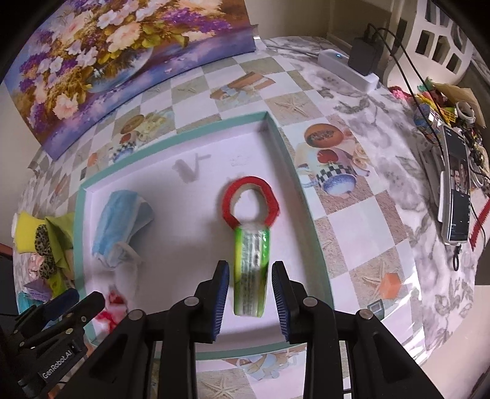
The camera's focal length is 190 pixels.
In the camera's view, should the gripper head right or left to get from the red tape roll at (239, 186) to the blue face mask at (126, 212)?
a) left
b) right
a
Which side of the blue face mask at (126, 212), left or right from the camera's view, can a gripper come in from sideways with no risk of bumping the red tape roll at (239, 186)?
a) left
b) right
a
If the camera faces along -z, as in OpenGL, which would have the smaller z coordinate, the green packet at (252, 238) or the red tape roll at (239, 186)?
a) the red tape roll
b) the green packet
a
